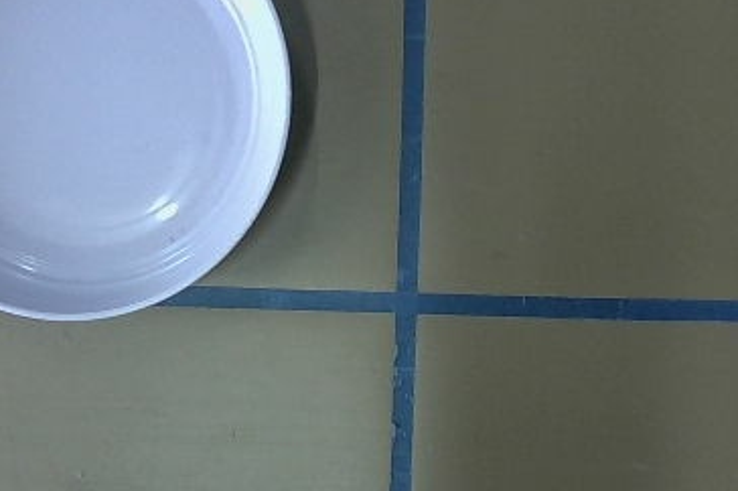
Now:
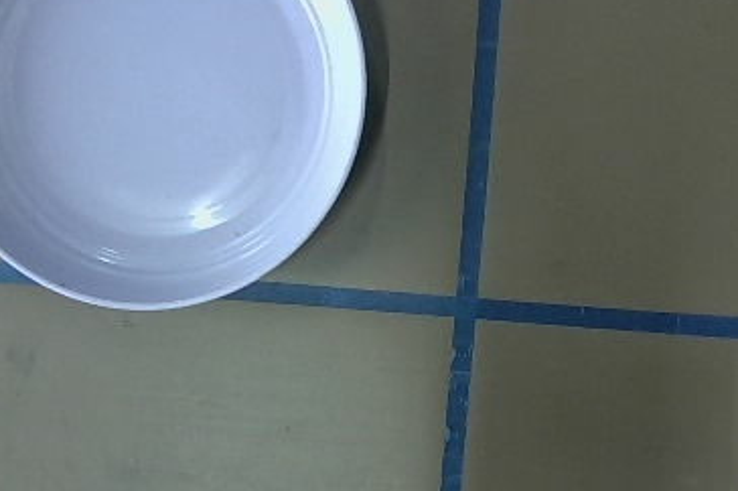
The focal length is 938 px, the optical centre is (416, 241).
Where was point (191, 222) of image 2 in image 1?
[125, 229]
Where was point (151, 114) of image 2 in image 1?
[80, 123]
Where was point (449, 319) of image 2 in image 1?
[389, 315]
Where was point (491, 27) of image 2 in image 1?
[417, 19]
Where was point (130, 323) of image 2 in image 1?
[70, 335]
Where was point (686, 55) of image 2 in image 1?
[614, 38]
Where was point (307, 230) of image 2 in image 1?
[239, 232]
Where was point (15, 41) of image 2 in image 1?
out of view
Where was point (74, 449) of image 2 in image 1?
[19, 464]
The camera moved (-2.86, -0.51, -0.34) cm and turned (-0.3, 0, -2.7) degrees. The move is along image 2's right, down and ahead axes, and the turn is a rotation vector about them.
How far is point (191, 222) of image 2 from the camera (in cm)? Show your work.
In image 1: (125, 229)
Lens distortion: small
Without the rotation = (125, 229) rotated by (0.3, 0, 2.7) degrees = (126, 210)
Parallax in x = 126 - 191 = -65 px
Pixels from centre = 126 - 416 = -290 px
Depth = (focal length × move right - pixels from centre × move ahead) / parallax = (938 × (-2.86) - (-290) × (-0.34)) / (-65) = (-2682.68 - 98.6) / (-65) = -2781.28 / (-65) = 42.8 cm
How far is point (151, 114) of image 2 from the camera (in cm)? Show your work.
In image 1: (80, 123)
Lens distortion: small
Without the rotation = (80, 123) rotated by (0.3, 0, 2.7) degrees = (86, 102)
Parallax in x = 86 - 151 = -65 px
Pixels from centre = 86 - 416 = -330 px
Depth = (focal length × move right - pixels from centre × move ahead) / parallax = (938 × (-2.86) - (-330) × (-0.34)) / (-65) = (-2682.68 - 112.2) / (-65) = -2794.88 / (-65) = 43.0 cm
